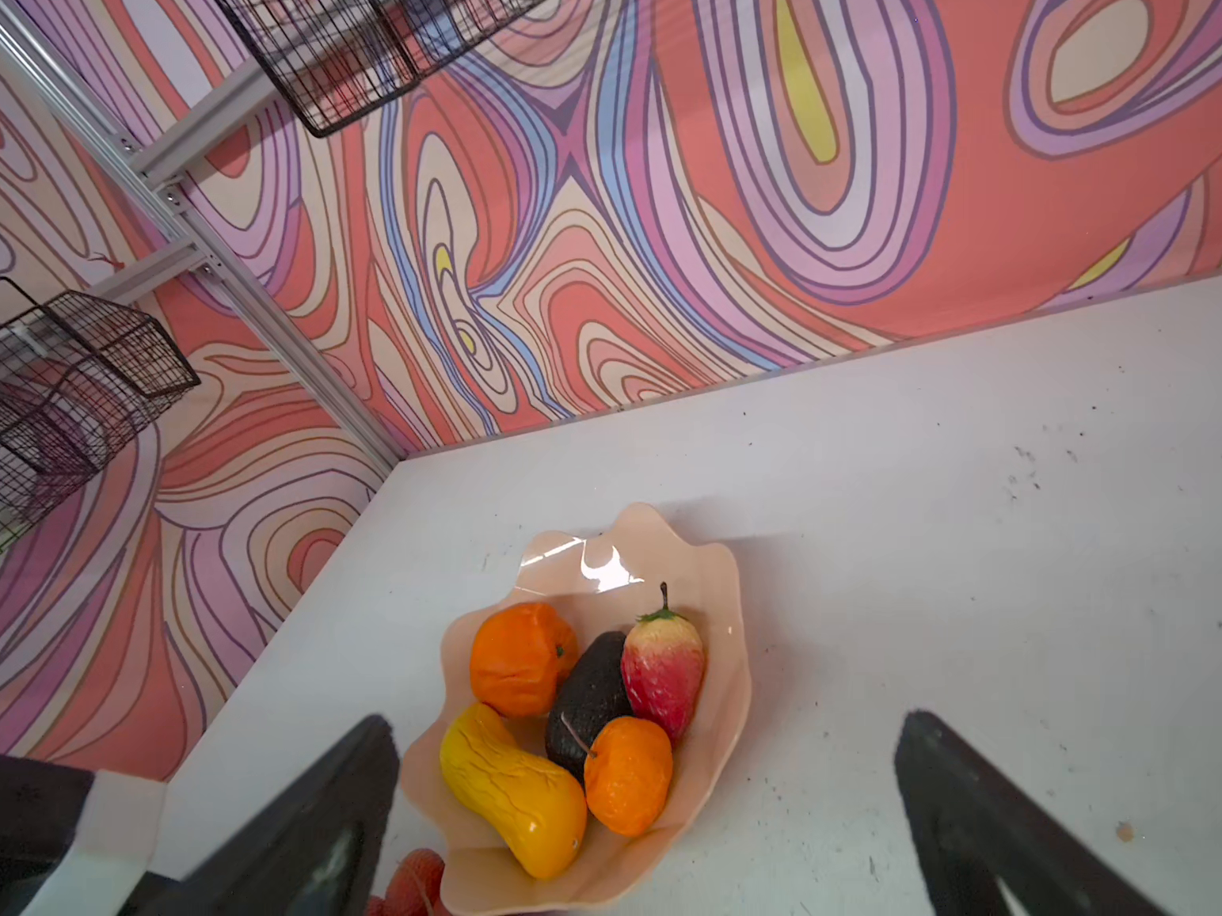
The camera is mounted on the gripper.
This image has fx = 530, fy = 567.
Query: Along its longest axis, how long is the yellow gourd? Report lengths in m.
Result: Approx. 0.111 metres.
Query: Distance from the dark rough avocado at x=592, y=700 to the strawberry at x=666, y=653? Report lengths in m.
Result: Approx. 0.057 metres.
Query: Using depth, how far is the large orange at x=523, y=656 from the yellow gourd at x=508, y=785? Report lengths in m.
Result: Approx. 0.077 metres.
Query: How wide do my fingers need to spread to hold the large orange at x=523, y=656? Report lengths in m.
Result: Approx. 0.068 metres.
Query: Which is the closer of the two, the yellow gourd or the large orange at x=523, y=656?
Result: The yellow gourd.
